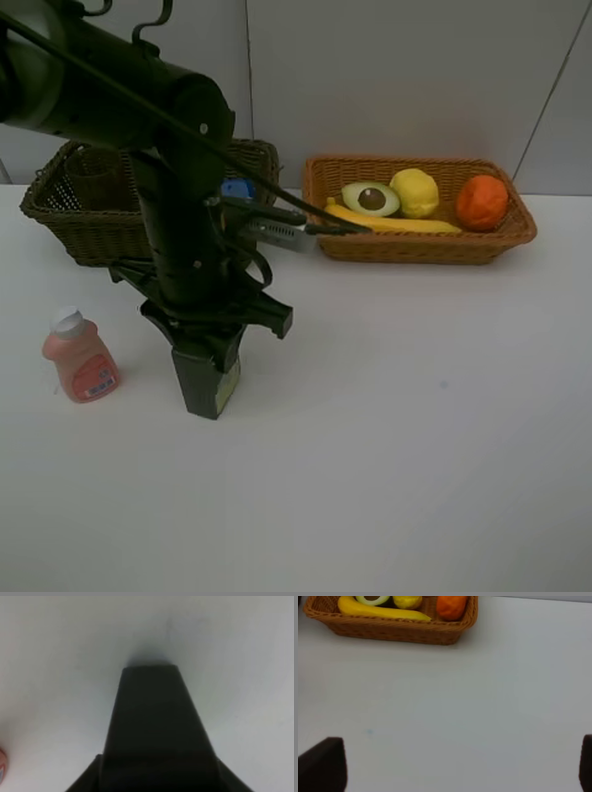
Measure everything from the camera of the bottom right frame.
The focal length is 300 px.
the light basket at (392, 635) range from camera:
21.1 in
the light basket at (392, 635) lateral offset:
left 4.6 in
